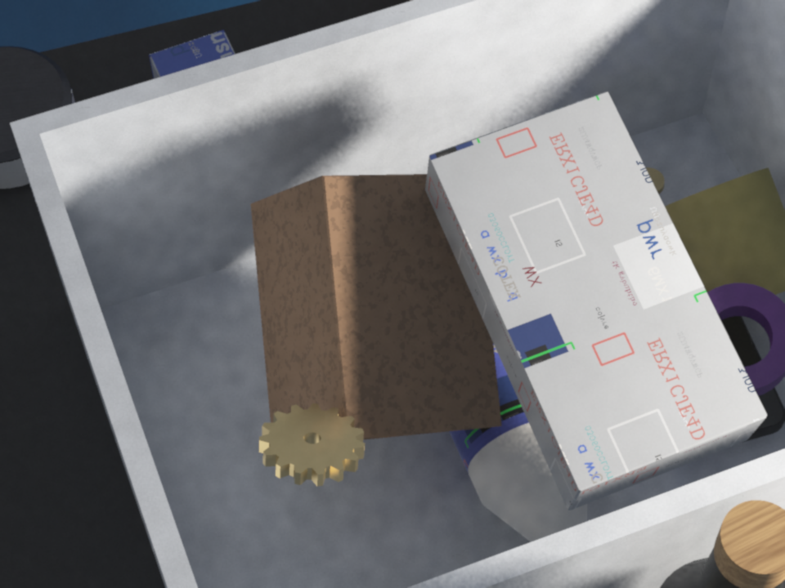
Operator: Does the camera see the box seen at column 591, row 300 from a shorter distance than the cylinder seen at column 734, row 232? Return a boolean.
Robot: true
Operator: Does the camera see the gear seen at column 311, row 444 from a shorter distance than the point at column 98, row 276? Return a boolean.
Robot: true
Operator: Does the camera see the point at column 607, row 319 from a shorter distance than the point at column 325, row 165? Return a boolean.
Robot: true
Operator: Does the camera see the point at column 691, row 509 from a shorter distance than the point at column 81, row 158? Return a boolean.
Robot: true
